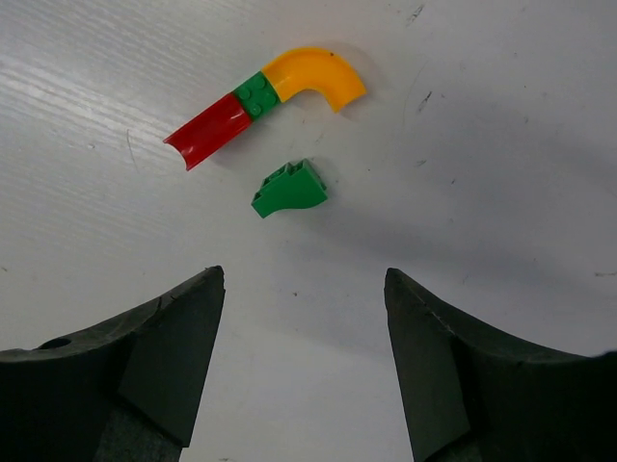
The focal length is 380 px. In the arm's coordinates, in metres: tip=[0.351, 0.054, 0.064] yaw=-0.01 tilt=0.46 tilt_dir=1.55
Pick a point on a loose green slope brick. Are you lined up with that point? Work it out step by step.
Loose green slope brick: pixel (289, 188)
Going straight down, the gripper lands at: (306, 223)
Gap right in the image ≈ -0.007 m
Gap up in the image ≈ 0.025 m
Image right, in the arm's axes = (cos(yaw), sin(yaw)) = (cos(-0.01), sin(-0.01)) = (1.000, -0.010)
Image up, in the arm's axes = (-sin(yaw), cos(yaw)) = (0.010, 1.000)
Move = gap right * image right + gap up * image up = -0.007 * (1.000, -0.010) + 0.025 * (0.010, 1.000) = (-0.007, 0.025) m
New position = tip + move = (0.351, 0.054) + (-0.007, 0.025) = (0.344, 0.079) m
Distance to move = sqrt((-0.007)^2 + 0.025^2) = 0.026 m
Lined up (within 0.02 m)? 0.026 >= 0.02, so no
